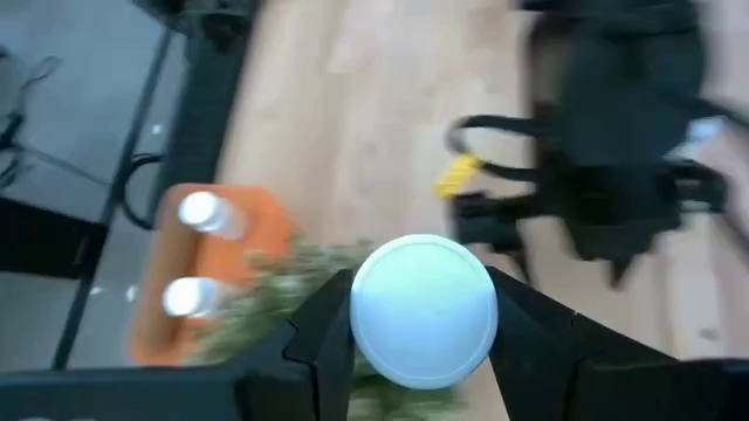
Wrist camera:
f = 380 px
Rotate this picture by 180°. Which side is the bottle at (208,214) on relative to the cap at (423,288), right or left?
right
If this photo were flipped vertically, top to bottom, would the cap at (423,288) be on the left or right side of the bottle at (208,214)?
right
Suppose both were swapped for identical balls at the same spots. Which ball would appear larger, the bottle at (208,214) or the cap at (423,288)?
the cap
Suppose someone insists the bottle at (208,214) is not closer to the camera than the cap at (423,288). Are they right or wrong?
right
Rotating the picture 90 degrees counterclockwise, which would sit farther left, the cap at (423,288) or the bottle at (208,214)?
the bottle
